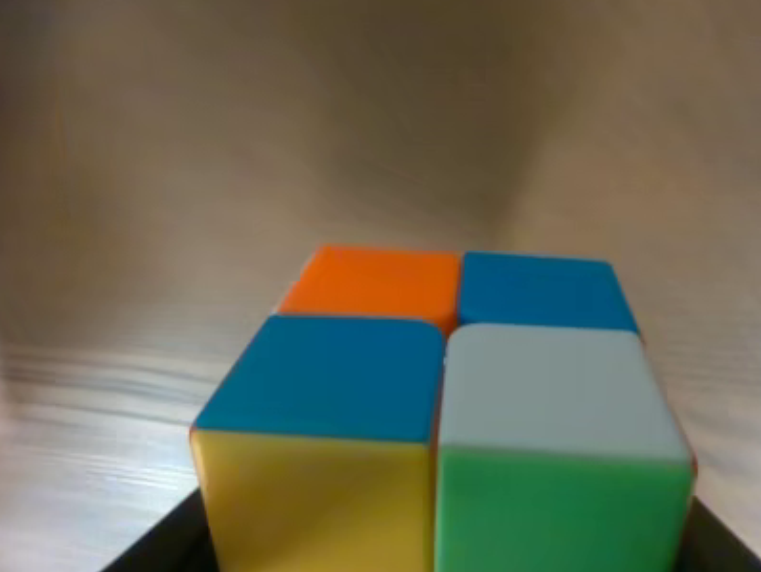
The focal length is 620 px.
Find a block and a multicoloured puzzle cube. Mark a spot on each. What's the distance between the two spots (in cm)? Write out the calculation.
Block: at (565, 452), depth ≈ 6.2 cm
Multicoloured puzzle cube: at (442, 452), depth ≈ 6.3 cm
Gap across the image ≈ 1.2 cm
Depth gap = 6.3 - 6.2 = 0.1 cm
Total distance = √(gap across the image² + depth gap²) = √(1.2² + 0.1²) = 1.2 cm
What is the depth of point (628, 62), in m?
0.151
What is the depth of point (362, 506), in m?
0.066
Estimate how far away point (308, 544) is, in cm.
6.9
